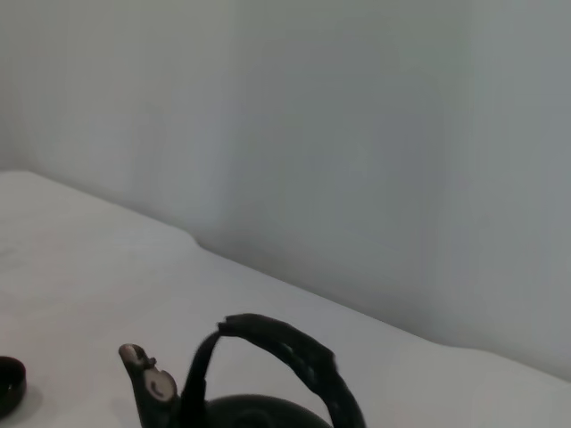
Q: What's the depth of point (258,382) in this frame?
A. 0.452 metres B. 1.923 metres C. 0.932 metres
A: A. 0.452 metres
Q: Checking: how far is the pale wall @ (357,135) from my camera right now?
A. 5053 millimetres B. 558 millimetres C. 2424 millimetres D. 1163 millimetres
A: B. 558 millimetres
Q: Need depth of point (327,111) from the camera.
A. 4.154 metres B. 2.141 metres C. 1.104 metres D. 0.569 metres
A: D. 0.569 metres
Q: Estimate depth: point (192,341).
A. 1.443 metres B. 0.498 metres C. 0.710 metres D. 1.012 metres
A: B. 0.498 metres
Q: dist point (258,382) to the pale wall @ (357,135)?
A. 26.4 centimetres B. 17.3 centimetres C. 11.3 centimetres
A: A. 26.4 centimetres
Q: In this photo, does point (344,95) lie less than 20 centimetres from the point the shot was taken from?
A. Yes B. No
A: B. No
